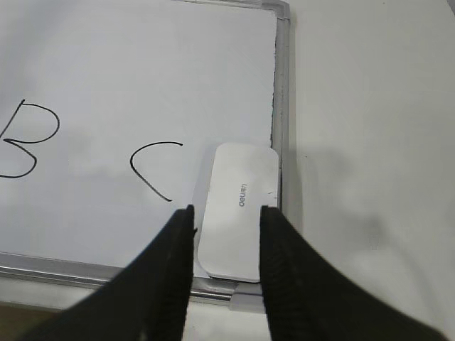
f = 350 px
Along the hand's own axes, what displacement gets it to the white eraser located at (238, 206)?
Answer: 1.3 centimeters right, 8.8 centimeters down, 15.4 centimeters forward
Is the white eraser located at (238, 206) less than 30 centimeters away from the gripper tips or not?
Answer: Yep
